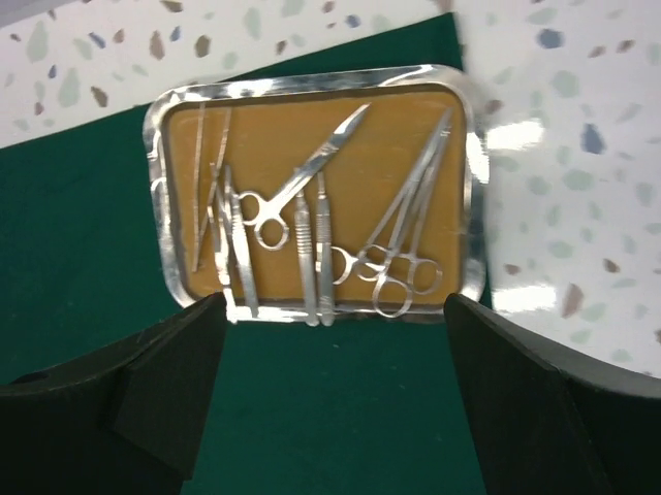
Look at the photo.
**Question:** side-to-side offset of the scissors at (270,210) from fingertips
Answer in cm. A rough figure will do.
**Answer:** Left 5 centimetres

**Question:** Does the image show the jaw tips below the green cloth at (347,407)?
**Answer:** No

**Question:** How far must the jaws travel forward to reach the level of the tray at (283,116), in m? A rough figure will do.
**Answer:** 0.20 metres

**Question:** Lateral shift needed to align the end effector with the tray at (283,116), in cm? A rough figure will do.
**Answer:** Left 4 centimetres

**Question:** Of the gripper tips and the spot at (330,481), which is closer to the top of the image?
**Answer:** The gripper tips

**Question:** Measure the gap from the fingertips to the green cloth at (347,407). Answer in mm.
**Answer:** 233 millimetres

